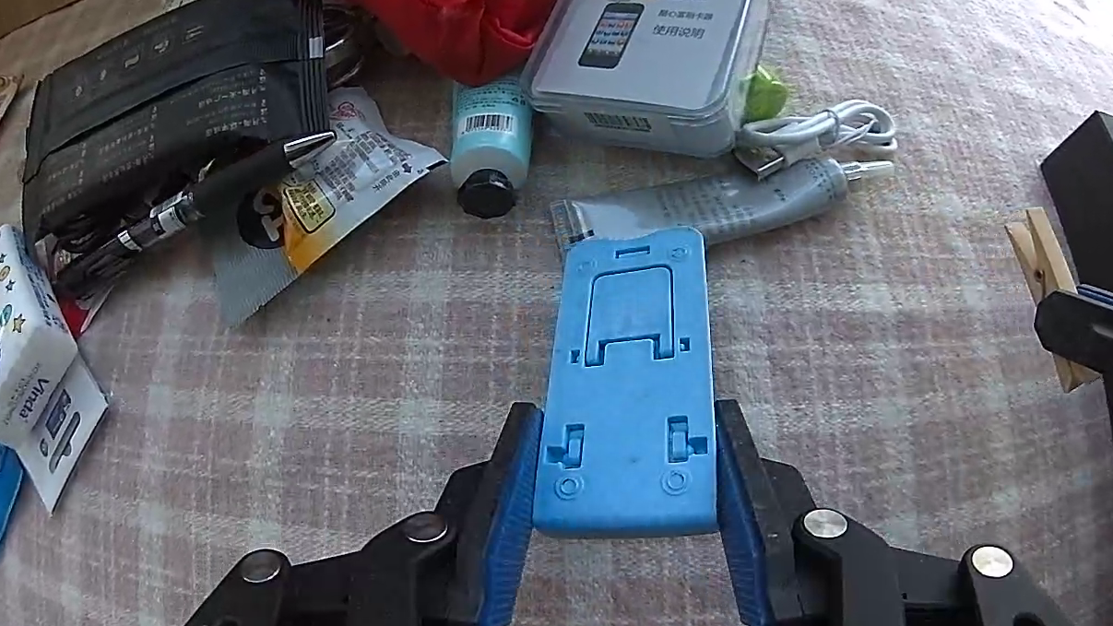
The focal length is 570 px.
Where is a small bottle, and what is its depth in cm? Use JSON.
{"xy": [489, 116], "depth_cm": 16.6}
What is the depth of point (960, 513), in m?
0.15
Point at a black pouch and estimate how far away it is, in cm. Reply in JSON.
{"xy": [222, 75], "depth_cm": 14.3}
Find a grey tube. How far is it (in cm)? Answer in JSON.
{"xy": [725, 207], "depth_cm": 17.6}
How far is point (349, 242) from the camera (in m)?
0.17
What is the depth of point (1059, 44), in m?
0.28
